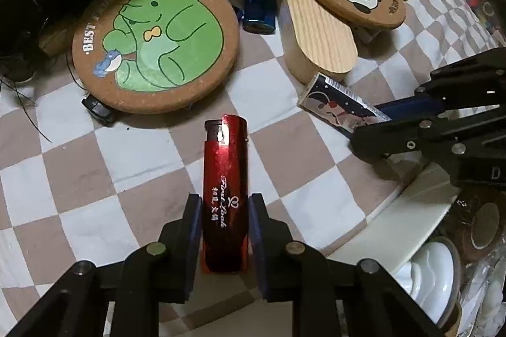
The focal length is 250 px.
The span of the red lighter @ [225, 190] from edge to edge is 0.022 m.
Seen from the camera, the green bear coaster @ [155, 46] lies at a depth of 0.121 m.
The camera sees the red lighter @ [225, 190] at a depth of 0.113 m.
